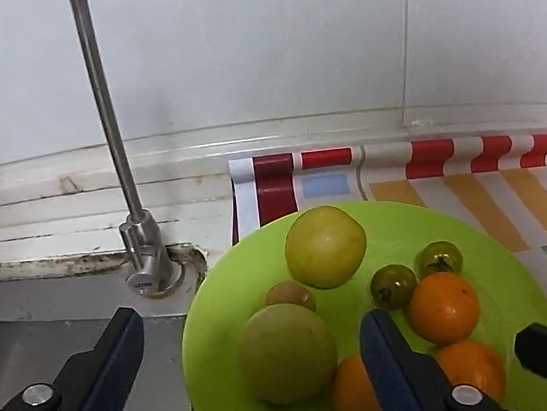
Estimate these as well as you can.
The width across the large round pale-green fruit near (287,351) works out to 4.6 cm.
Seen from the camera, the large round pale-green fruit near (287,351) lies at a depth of 17.5 cm.
